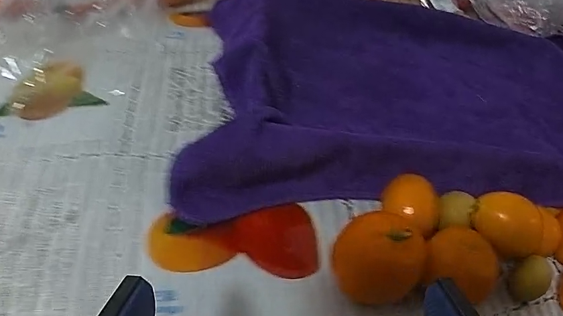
Judging by the image, how wide do you think the red fruit at [275, 238] is?
I'd estimate 3.8 centimeters.
Which is closer to where the photo was taken from, the red fruit at [275, 238] or the purple towel?
The red fruit, it seems.
distance camera the big orange at [380, 253]
I'd estimate 16.4 centimeters.
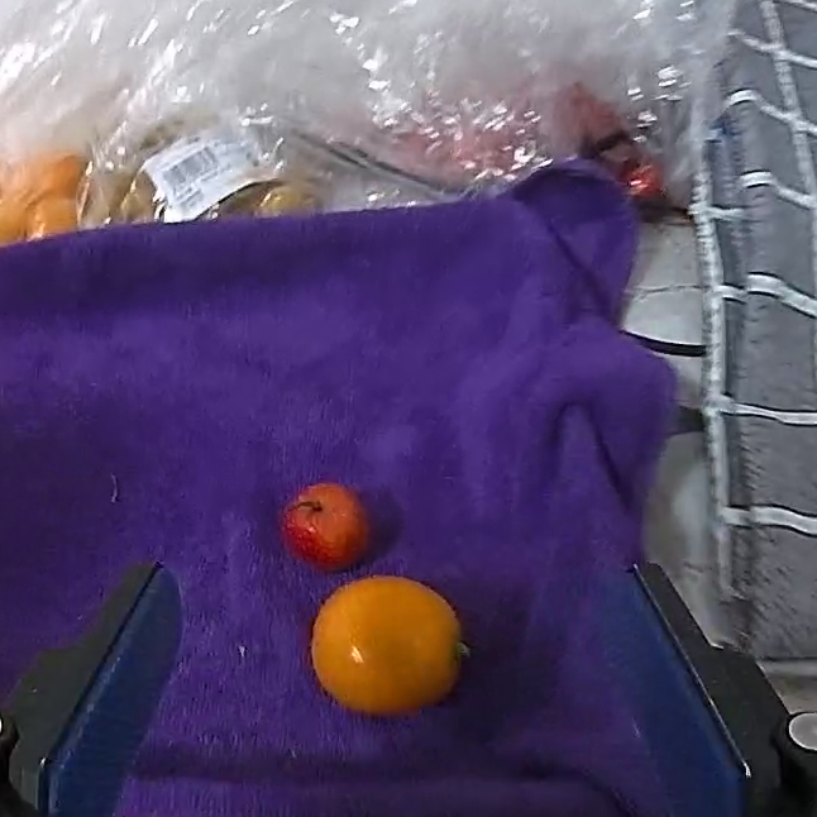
Judging by the image, how wide do you think the small red fruit at [326, 531] is?
I'd estimate 2.3 centimeters.
Which is closer to where the photo was taken from, the purple towel or the small red fruit at [326, 531]?
The small red fruit, it seems.
distance camera the small orange at [382, 640]
I'd estimate 16.4 centimeters.
